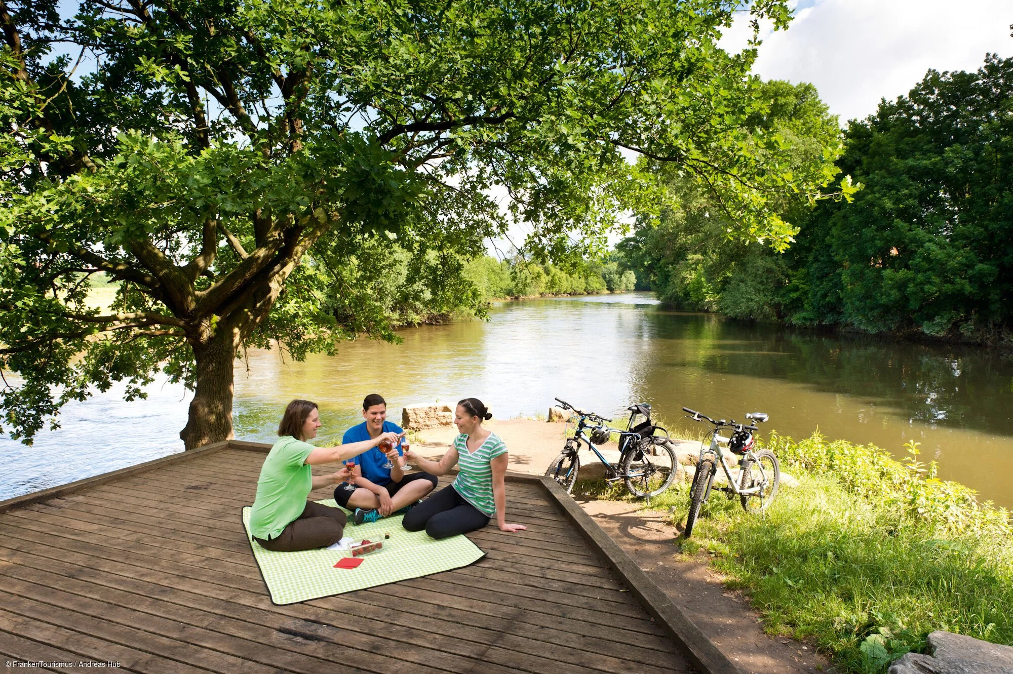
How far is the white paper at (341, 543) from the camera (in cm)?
418.8
